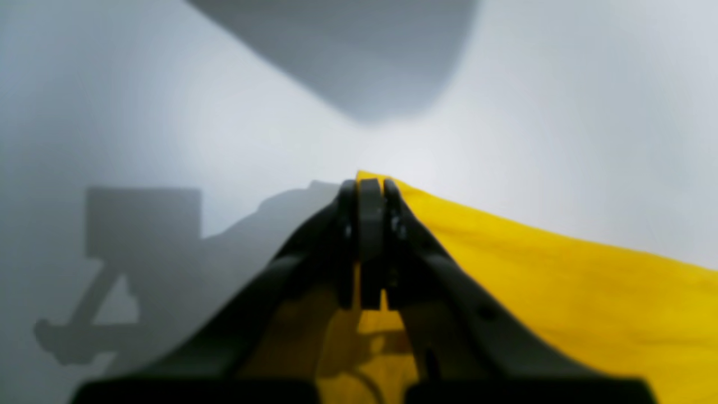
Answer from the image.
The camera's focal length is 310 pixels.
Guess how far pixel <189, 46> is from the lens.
It's 15.7 centimeters away.

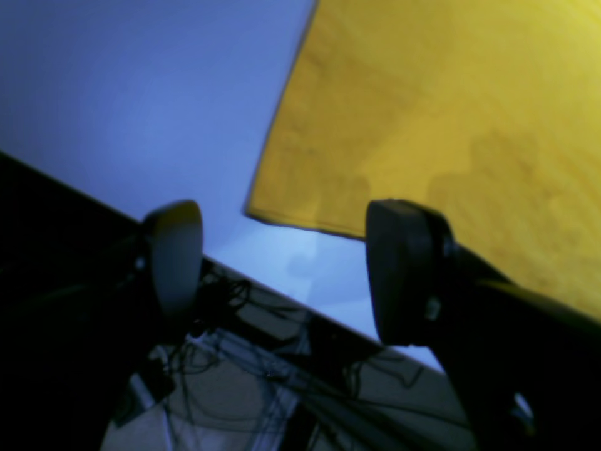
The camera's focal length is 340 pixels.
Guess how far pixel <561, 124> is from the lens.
It's 27.7 centimeters away.

